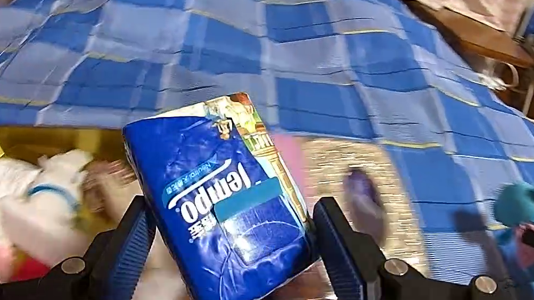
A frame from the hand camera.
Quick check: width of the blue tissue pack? 48 mm
